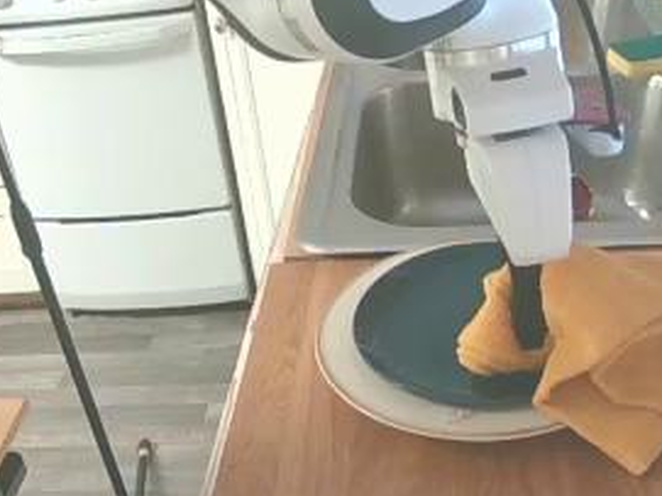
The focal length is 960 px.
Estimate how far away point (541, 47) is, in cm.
58.9
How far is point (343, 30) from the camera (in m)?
0.531
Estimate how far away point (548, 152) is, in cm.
55.5
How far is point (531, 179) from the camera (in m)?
0.555
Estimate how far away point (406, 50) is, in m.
0.546
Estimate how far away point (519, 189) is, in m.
0.556
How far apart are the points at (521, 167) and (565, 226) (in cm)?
4.4
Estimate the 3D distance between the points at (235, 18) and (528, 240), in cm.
24.2
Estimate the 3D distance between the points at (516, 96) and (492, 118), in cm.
2.0
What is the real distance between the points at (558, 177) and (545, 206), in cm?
1.8
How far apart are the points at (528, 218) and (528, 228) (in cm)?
0.6
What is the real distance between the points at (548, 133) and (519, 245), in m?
0.068
